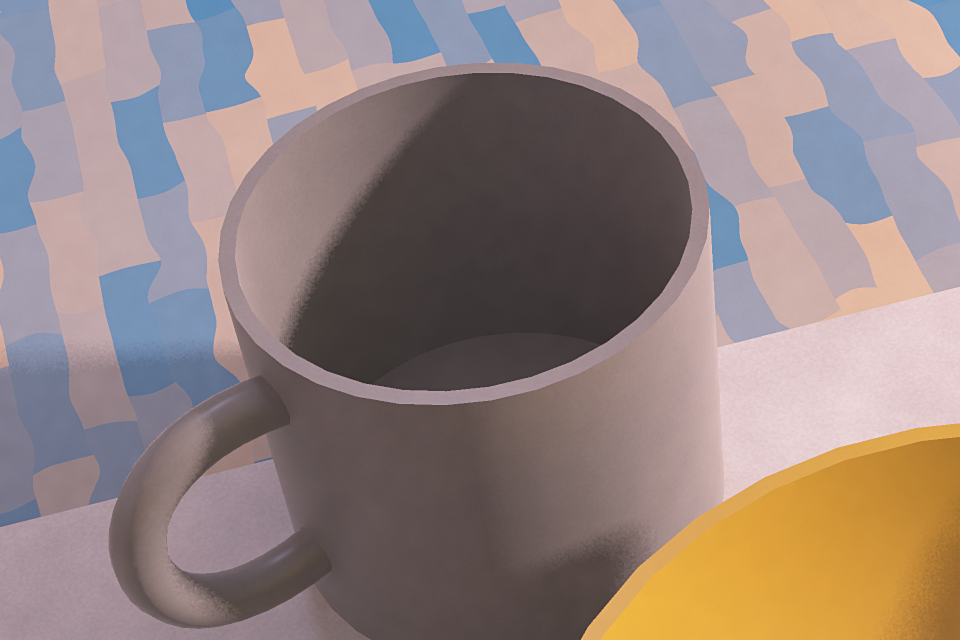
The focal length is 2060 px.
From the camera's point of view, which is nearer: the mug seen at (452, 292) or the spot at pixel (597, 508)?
spot at pixel (597, 508)
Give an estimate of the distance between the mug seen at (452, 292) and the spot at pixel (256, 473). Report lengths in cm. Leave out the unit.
5.5
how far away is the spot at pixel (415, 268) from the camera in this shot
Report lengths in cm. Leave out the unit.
42.4
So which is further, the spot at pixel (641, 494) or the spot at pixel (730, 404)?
spot at pixel (730, 404)
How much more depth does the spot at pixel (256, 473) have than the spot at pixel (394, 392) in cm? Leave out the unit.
9.2
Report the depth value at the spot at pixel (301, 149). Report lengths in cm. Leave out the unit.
38.6
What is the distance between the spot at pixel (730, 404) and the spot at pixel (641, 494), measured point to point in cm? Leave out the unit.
6.7
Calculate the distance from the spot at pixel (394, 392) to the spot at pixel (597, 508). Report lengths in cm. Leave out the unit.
4.6
